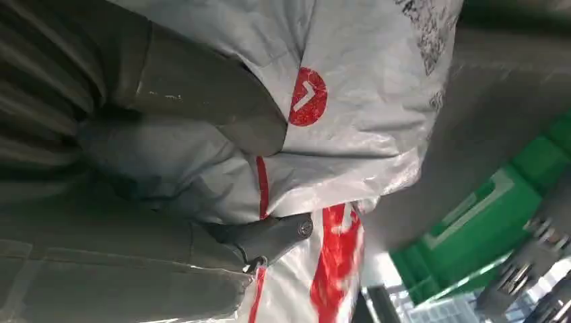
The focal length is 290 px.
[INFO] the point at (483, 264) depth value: 39 centimeters
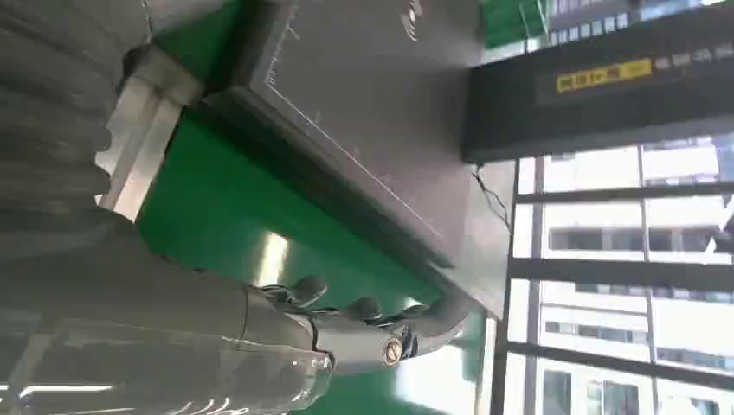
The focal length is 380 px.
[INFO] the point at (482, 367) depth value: 76 centimeters
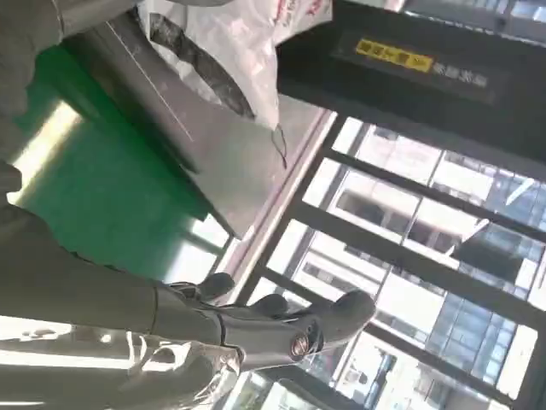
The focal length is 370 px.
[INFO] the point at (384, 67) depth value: 44 centimeters
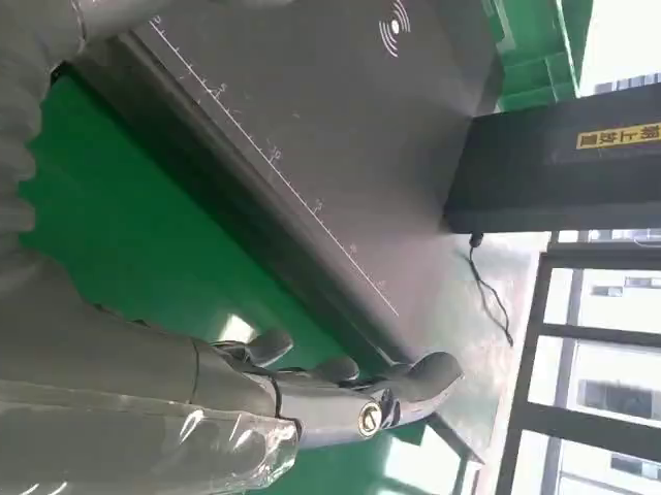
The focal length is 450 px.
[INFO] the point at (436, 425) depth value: 56 centimeters
